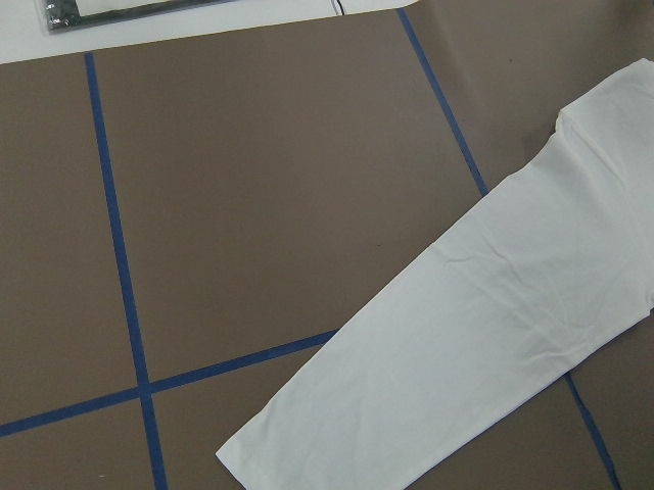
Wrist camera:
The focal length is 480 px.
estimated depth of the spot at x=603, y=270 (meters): 0.53
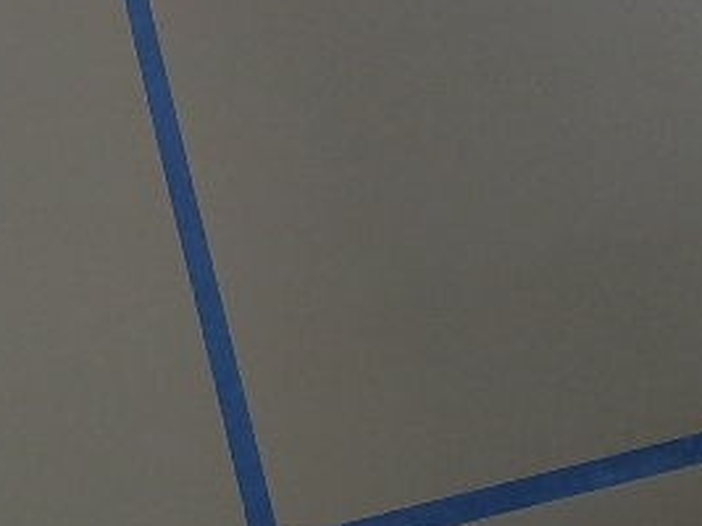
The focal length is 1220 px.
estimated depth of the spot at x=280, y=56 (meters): 0.50
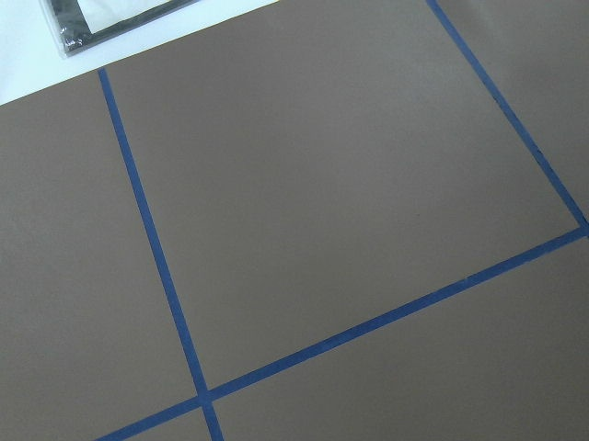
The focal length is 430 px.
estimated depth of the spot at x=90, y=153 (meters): 0.48
